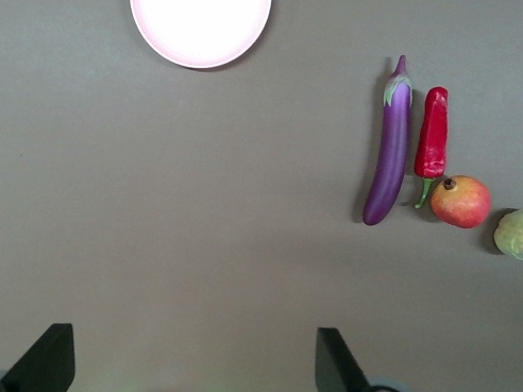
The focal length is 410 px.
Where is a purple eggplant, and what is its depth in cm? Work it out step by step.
Position in the image: (391, 165)
Endpoints: (378, 222), (405, 68)
Size in the image = √((405 − 378)² + (222 − 68)²) = 156 px
Physical size ≈ 22.6 cm
Distance = focal length × physical size ÷ size in the image = 410 × 22.6 ÷ 156 = 59.4 cm
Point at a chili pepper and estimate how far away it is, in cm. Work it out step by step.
Position in the image: (432, 153)
Endpoints: (429, 190), (433, 88)
Size in the image = √((433 − 429)² + (190 − 88)²) = 102 px
Physical size ≈ 15.2 cm
Distance = focal length × physical size ÷ size in the image = 410 × 15.2 ÷ 102 = 61.1 cm
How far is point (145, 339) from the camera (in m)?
0.700
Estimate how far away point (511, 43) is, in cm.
59.9
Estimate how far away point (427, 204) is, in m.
0.647
